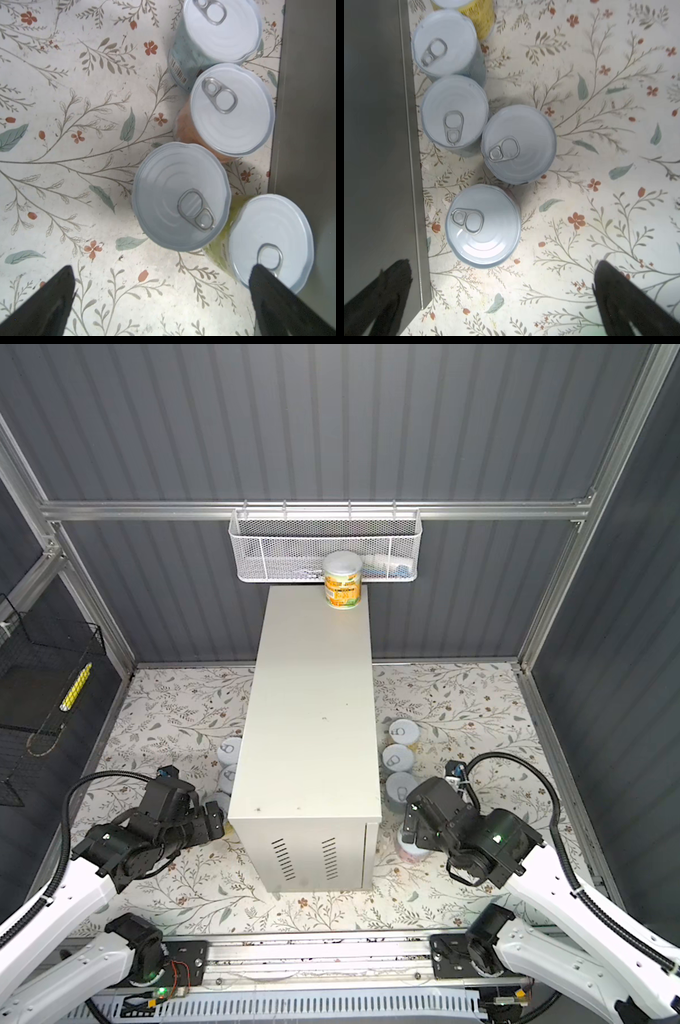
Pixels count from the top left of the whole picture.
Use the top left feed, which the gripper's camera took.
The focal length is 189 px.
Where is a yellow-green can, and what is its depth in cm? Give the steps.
Position in the image: (271, 230)
Edge pixels: (227, 220), (311, 269)
Size in pixels = sqrt((311 - 227)^2 + (269 - 220)^2) = 97 px
Real size ≈ 7.7 cm
Distance from the camera = focal length * real size / size in pixels = 189 * 7.7 / 97 = 15.0 cm
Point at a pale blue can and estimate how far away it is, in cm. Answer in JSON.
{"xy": [218, 28], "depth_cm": 16.4}
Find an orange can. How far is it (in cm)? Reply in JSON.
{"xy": [233, 110], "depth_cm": 15.6}
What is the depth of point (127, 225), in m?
0.187
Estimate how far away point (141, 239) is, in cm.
18.8
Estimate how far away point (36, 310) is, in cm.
6.7
